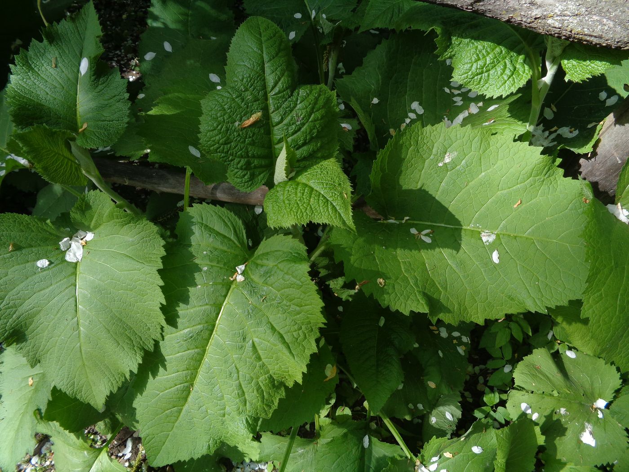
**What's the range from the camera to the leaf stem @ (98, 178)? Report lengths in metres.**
0.602 meters

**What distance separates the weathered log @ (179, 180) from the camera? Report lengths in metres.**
0.667 meters

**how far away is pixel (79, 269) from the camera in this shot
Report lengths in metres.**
0.534 meters

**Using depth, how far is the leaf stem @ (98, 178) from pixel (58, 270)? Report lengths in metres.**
0.118 meters

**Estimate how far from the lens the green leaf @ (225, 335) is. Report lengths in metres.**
0.533 meters

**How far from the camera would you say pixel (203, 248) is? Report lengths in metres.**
0.552 meters

